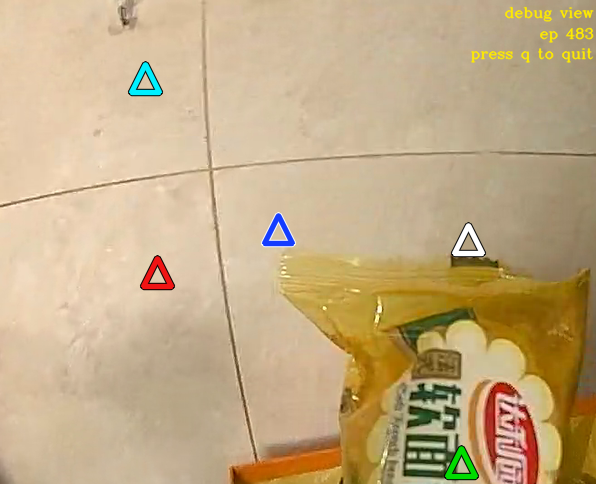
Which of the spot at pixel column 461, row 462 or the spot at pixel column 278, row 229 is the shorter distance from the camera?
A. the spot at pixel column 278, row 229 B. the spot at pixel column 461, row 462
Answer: B.
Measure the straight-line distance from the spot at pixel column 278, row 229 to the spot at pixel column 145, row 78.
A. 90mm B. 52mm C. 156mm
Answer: C.
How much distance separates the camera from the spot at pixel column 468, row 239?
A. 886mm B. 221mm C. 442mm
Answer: C.
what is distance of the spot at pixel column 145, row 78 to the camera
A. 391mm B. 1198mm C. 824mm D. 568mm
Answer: A.
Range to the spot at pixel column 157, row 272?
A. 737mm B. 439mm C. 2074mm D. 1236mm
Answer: B.
